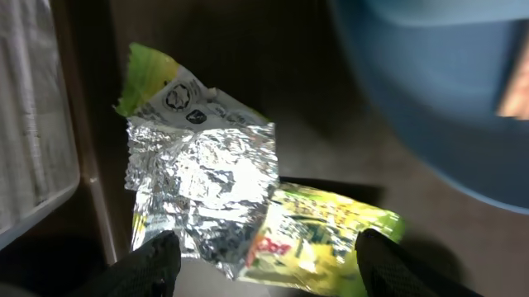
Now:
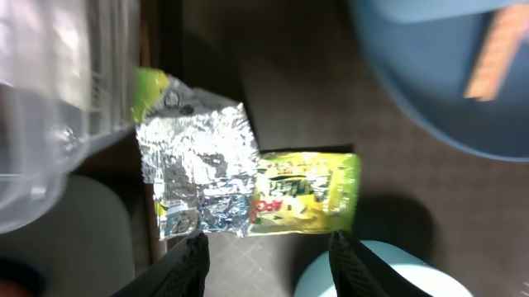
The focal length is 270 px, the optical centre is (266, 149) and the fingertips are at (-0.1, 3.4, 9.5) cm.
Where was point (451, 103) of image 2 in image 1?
[480, 123]
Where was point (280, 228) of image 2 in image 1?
[280, 279]
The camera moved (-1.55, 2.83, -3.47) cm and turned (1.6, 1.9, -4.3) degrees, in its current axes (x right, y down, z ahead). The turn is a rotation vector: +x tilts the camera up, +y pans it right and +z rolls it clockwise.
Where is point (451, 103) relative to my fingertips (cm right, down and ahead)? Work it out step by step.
Same point in image 1: (480, 123)
Lens distortion: small
With the camera's turn undone = (480, 123) rotated by (-1.6, -1.9, 4.3) degrees = (467, 146)
Parallax in y = 146 - 103 = 43 px
Pixels from centre = 146 - 149 = -3 px
Depth = (focal length * move down - pixels from centre * move ahead) / parallax = (270 * 2.83 - (-3) * (-3.47)) / 43 = (764.1 - 10.41) / 43 = 753.69 / 43 = 17.5 cm
Right of the camera ~ 12.2 cm
Down from the camera ~ -3.0 cm
From the fingertips = (right, down, depth) - fingertips = (12.2, -3.0, 17.5) - (-0.1, 3.4, 9.5) = (12.3, -6.4, 8.0) cm
If I closed now, would that point be between the fingertips? no
